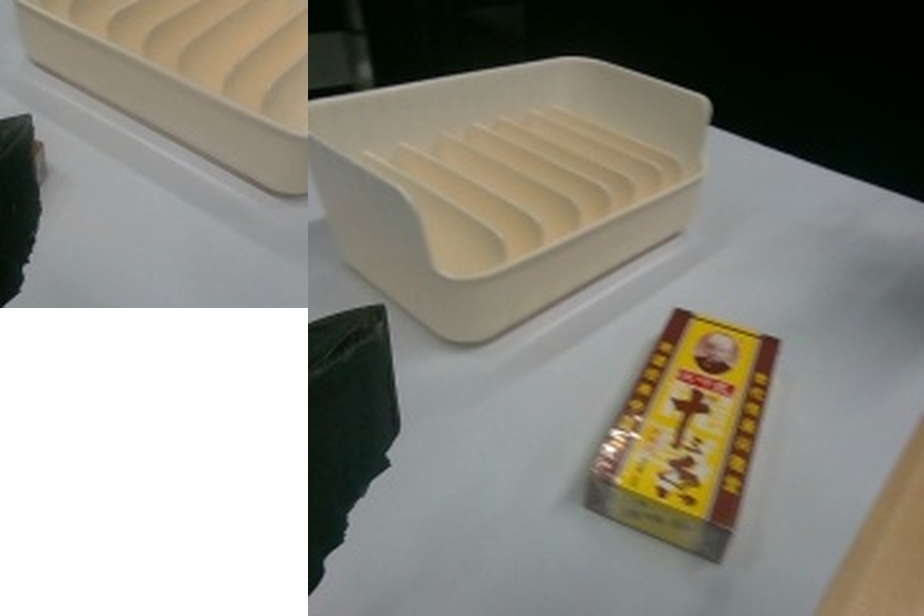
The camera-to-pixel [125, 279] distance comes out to 24.1 centimetres.
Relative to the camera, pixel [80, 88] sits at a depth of 34.1 centimetres.
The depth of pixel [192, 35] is 30.4 centimetres.
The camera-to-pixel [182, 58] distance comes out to 27.3 centimetres.
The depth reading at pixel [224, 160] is 28.4 centimetres.
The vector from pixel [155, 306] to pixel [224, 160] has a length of 8.9 centimetres.
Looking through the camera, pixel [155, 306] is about 23.2 centimetres away.
